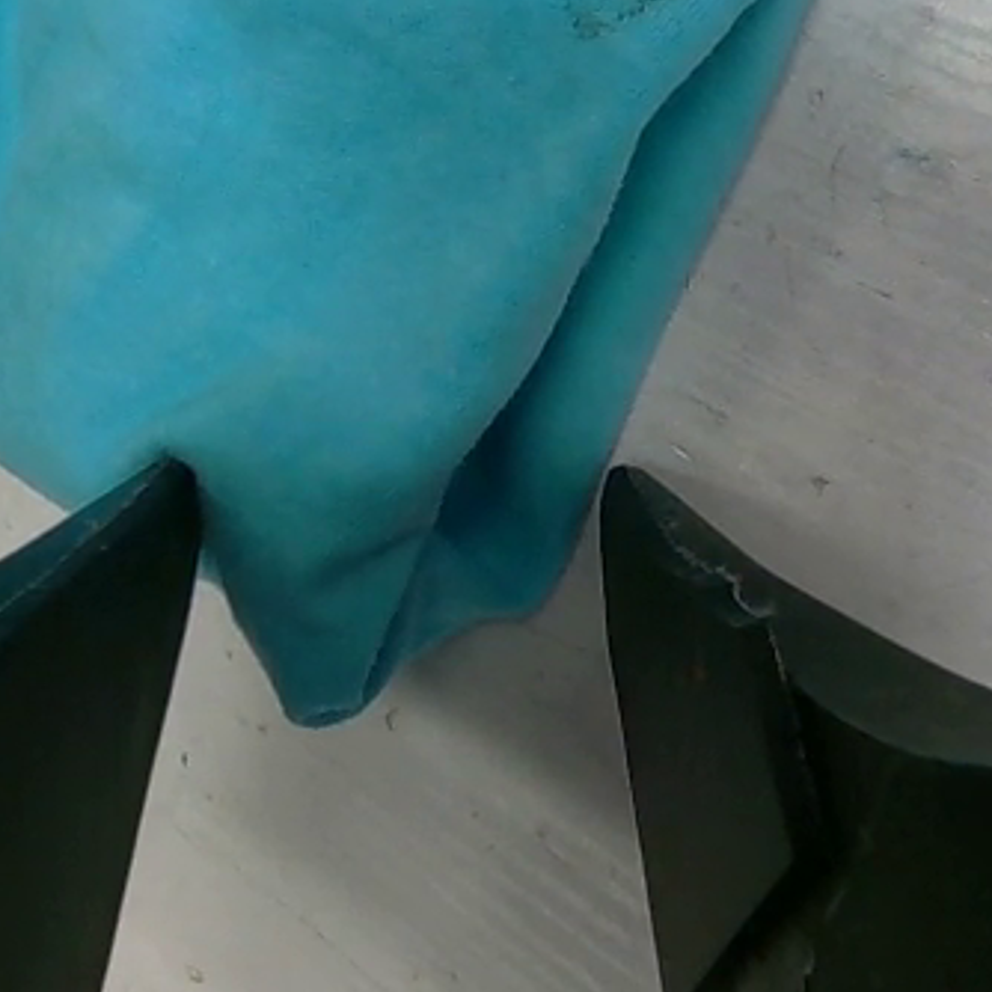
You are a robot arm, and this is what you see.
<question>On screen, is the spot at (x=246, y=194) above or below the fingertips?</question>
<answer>Above</answer>
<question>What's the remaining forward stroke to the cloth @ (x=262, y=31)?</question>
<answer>1.4 inches</answer>
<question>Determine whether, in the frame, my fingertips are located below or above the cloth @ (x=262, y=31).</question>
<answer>Below</answer>
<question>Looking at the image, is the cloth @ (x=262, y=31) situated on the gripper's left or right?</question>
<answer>Left</answer>
